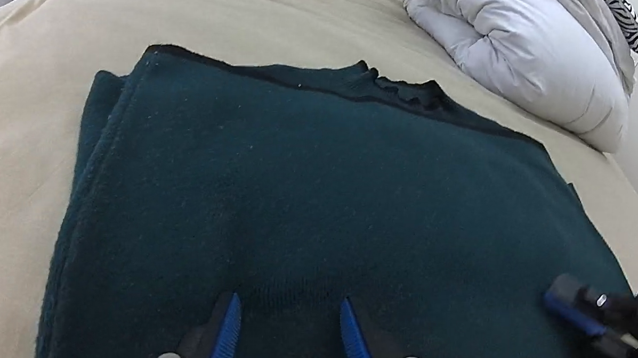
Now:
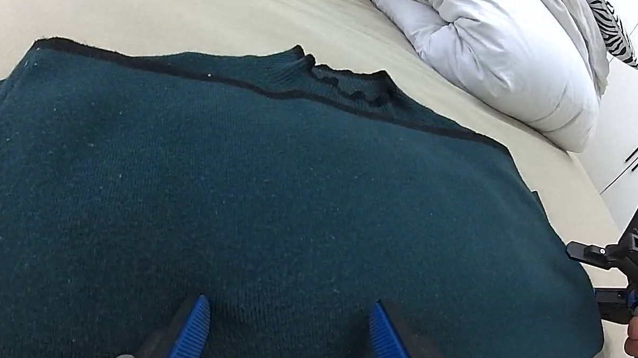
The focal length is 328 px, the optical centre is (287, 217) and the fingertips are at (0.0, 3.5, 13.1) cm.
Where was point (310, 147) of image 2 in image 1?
[382, 141]
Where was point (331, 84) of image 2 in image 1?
[392, 92]
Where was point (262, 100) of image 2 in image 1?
[344, 102]
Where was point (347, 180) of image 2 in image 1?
[410, 169]
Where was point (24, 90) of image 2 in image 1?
[152, 83]
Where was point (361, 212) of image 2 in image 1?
[421, 198]
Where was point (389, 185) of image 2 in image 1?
[445, 172]
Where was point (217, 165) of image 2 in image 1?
[313, 155]
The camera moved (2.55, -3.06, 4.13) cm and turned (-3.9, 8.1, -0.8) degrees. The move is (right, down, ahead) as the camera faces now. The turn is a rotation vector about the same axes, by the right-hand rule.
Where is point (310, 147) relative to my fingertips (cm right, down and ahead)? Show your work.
In image 1: (382, 141)
Lens distortion: too large to triangulate
Depth by eye ≈ 16.8 cm
Right of the camera = (x - centre x) · depth / focal length = (310 - 287) · 16.8 / 328 = 1.2 cm
Down from the camera = (y - centre y) · depth / focal length = (147 - 217) · 16.8 / 328 = -3.6 cm
Offset = (right, down, depth) - fingertips = (1.2, -3.6, 16.8) - (0.0, 3.5, 13.1) = (1.2, -7.1, 3.7) cm
Between the fingers? no
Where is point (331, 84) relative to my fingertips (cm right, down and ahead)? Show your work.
In image 1: (392, 92)
Lens distortion: too large to triangulate
Depth by eye ≈ 23.4 cm
Right of the camera ≈ 3.4 cm
Down from the camera ≈ -10.1 cm
Offset = (right, down, depth) - fingertips = (3.4, -10.1, 23.4) - (0.0, 3.5, 13.1) = (3.4, -13.6, 10.3) cm
Between the fingers? no
